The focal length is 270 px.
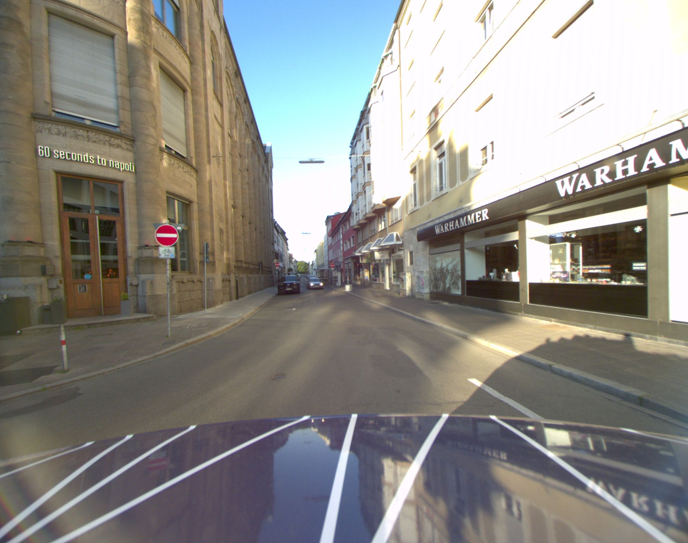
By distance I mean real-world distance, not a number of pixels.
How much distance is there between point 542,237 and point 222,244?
1608 cm

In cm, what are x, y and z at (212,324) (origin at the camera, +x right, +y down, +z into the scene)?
(-491, 198, 1025)

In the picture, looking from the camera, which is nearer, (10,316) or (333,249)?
(10,316)

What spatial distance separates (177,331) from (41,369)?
3.29 meters

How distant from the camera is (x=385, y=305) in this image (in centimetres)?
1387

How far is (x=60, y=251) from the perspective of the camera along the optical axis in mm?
9728

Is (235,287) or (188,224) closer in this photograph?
(188,224)

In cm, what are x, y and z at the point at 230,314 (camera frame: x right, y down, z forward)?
(-516, 198, 1252)

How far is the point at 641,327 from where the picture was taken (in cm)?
499

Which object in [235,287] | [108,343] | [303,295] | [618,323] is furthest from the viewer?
[303,295]

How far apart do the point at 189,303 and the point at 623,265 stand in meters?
18.2

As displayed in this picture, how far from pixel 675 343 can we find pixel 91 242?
16.2m

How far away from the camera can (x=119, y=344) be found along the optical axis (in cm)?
756

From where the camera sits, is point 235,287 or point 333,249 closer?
point 235,287

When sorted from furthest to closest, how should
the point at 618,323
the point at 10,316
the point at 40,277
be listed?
1. the point at 40,277
2. the point at 10,316
3. the point at 618,323

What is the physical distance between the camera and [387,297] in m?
17.9

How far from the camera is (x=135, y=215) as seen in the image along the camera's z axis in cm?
1096

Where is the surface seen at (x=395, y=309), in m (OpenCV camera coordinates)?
(2.42, 1.77, 12.28)

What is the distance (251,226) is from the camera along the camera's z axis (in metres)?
28.3

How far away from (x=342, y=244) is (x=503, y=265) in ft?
102

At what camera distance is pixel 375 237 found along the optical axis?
24.6 meters

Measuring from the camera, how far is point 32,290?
887 centimetres

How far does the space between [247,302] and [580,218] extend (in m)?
17.7
